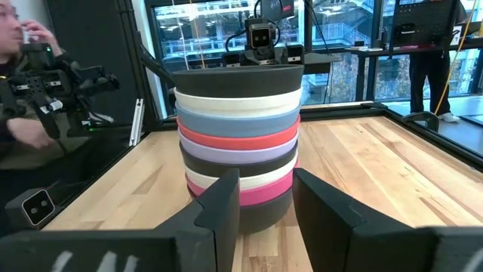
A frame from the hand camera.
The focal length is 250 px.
Is the fingertip distance to the topmost bowl at (260, 80) shorter than 190mm?
(1) Yes
(2) No
(1) Yes
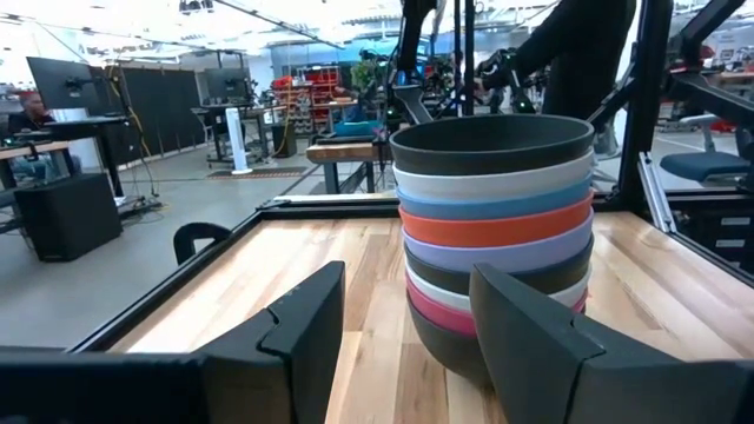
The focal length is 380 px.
Is the fingertip distance to the black bowl at (509, 137) shorter than 200mm?
(1) No
(2) Yes
(1) No
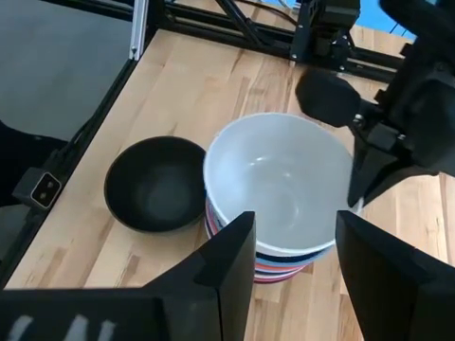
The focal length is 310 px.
Is the fingertip distance to the white bowl at (278, 165) shorter than 140mm?
(1) No
(2) Yes
(1) No
